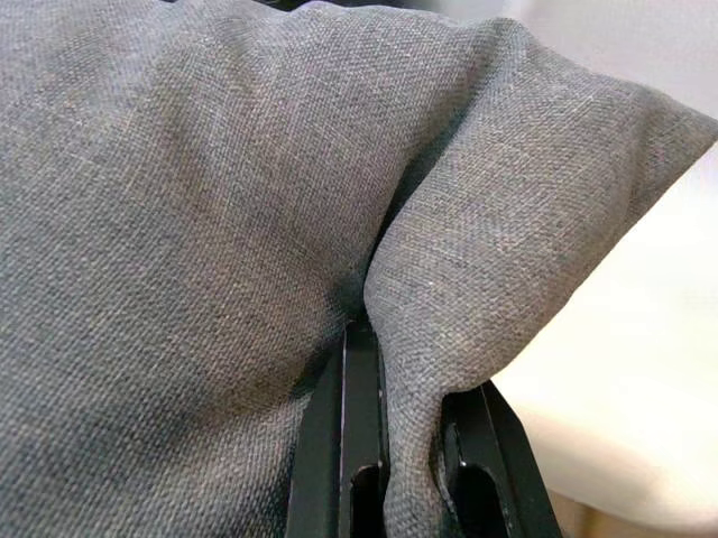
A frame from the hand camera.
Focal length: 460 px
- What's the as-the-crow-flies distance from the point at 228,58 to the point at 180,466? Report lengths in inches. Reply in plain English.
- I get 3.0in.
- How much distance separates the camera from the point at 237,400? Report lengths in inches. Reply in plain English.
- It's 3.0in away.
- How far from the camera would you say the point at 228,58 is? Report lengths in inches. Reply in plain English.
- I'd estimate 3.6in.
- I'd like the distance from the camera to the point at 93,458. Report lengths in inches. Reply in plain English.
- Roughly 2.5in from the viewpoint.
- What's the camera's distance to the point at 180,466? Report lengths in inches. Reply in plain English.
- 2.7in or so.
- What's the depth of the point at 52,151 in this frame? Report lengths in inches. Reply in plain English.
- I'd estimate 2.9in.
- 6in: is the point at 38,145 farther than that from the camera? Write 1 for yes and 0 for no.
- 0
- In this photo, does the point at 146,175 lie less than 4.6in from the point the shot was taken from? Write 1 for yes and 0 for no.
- 1
